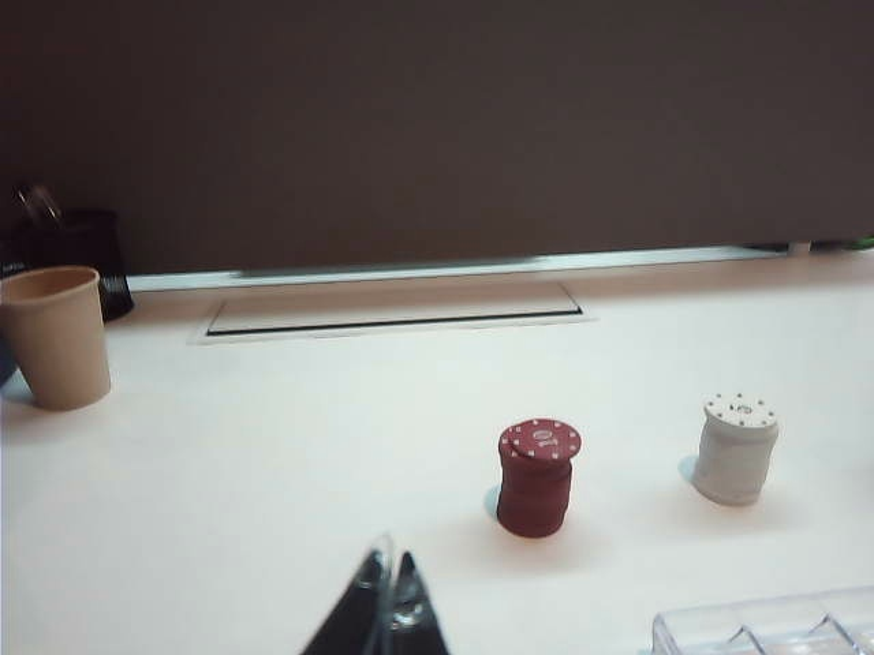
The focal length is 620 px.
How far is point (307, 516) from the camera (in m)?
0.365
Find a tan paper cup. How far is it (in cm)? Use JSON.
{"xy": [55, 337], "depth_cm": 45.4}
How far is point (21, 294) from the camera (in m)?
0.483
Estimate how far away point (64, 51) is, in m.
0.588
